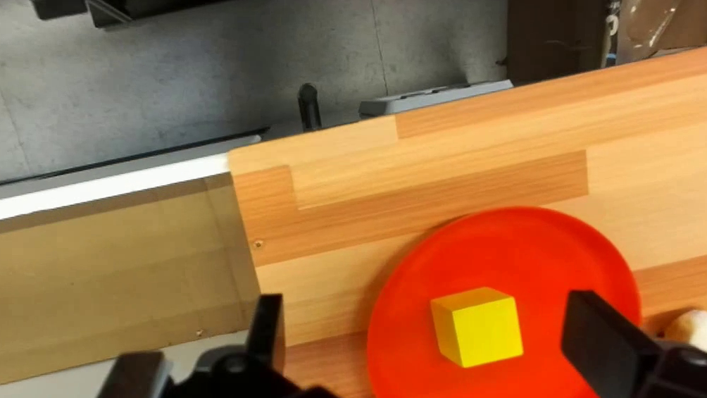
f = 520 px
Q: Which way, up or down in the image, would the plate located at (522, 247) have to slide to end up at the block located at (479, 326)?
A: down
Q: Is the 0.034 meters finger gap wide enough to fit the block located at (479, 326)? Reply YES or NO.
A: NO.
